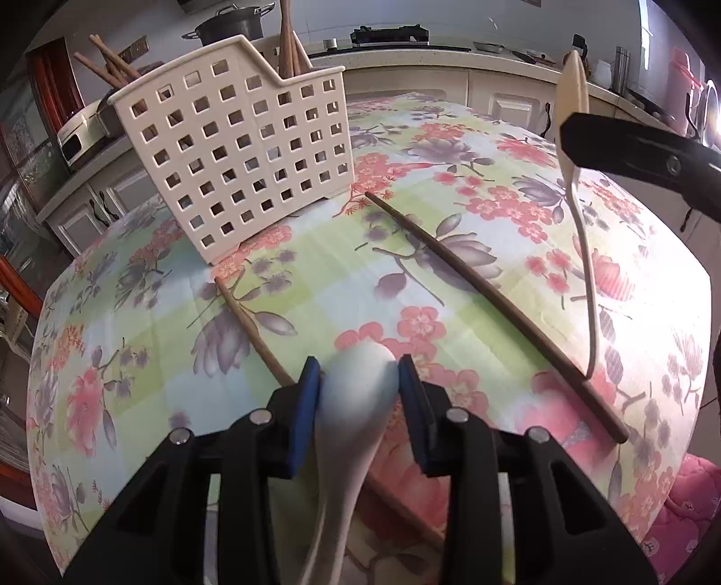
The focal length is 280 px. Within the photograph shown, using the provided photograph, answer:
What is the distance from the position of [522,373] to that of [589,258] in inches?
2.65

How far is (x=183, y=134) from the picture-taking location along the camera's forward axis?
0.117m

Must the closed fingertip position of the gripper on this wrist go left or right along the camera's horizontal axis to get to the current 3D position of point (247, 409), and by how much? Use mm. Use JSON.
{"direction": "left", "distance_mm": 57}

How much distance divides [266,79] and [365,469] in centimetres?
21.3

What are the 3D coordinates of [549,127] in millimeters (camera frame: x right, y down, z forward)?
(561, -500, 559)

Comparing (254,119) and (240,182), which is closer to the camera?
(254,119)

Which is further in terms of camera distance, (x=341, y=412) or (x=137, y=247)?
(x=137, y=247)

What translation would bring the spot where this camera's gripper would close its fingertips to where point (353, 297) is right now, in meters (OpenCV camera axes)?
(-0.003, -0.034, 0.031)

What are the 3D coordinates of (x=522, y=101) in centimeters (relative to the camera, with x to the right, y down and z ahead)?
(44.2, -52.8, 51.5)

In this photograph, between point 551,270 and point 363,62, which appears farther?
point 363,62

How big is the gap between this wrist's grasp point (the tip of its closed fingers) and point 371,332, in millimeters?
23

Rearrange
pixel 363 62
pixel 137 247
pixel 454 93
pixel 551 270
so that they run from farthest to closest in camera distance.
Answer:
pixel 454 93 → pixel 363 62 → pixel 137 247 → pixel 551 270

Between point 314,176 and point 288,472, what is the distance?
0.641 feet

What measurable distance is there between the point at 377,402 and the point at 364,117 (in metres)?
0.403

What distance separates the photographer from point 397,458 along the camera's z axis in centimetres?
10.8

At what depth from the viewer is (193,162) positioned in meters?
0.135

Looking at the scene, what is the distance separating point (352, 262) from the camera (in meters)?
0.178

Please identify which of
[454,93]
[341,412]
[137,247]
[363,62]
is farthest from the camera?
[454,93]

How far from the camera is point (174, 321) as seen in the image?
16.6cm

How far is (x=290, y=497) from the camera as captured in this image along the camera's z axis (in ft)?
0.327

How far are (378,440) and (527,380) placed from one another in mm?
81

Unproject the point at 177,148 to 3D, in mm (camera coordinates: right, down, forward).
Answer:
(-106, -87, 120)

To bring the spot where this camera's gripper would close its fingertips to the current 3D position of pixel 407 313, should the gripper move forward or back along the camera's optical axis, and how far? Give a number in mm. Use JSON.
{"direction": "forward", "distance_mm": 21}

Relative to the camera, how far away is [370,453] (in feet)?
0.336

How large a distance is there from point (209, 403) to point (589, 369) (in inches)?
8.33

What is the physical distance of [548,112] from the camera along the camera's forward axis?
20.61 inches

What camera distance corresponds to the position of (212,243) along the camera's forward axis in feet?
0.588
